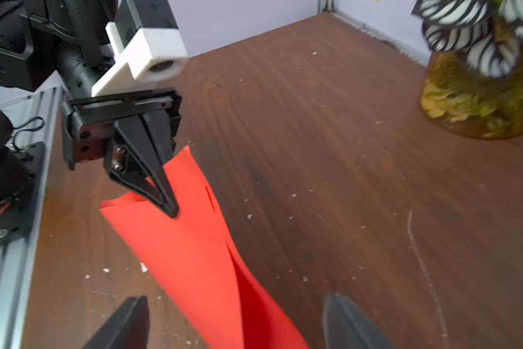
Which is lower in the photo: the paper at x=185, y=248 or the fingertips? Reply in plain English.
In the photo, the fingertips appear lower than the paper at x=185, y=248.
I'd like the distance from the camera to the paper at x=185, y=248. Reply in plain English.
Approximately 0.215 m.
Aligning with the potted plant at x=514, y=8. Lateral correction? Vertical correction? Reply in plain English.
Correction is 0.244 m right and 0.084 m up.
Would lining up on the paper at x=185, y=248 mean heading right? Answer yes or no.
no
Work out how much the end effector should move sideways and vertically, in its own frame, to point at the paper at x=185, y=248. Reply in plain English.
Go 0.032 m left and 0.069 m down.
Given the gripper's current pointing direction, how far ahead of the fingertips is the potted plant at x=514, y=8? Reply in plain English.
That'd be 0.205 m.
